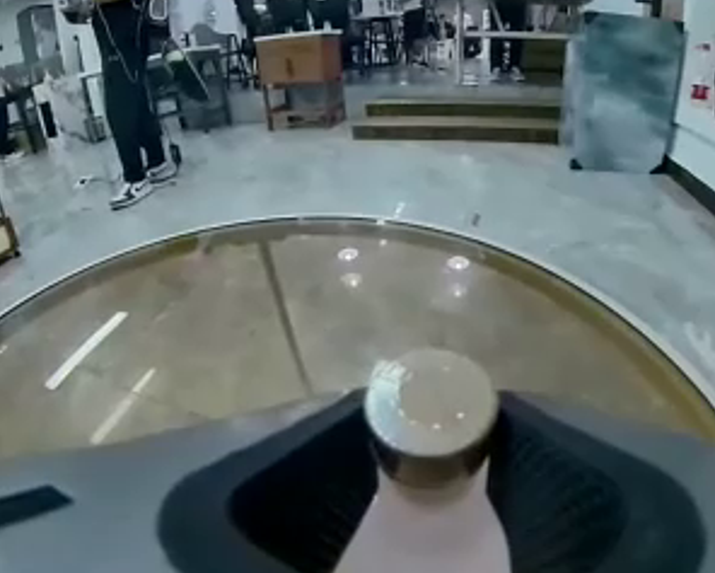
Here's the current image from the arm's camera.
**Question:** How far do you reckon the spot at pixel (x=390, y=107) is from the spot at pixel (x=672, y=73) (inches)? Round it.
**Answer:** 74 in.

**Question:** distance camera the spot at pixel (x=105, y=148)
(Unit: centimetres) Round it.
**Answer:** 314 cm.

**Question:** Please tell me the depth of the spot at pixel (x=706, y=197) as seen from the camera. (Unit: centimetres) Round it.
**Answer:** 106 cm.

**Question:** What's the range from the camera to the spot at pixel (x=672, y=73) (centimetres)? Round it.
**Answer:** 110 cm.

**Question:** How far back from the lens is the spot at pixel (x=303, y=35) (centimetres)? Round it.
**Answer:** 234 cm.

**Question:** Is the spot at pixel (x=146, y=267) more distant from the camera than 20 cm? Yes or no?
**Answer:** Yes.

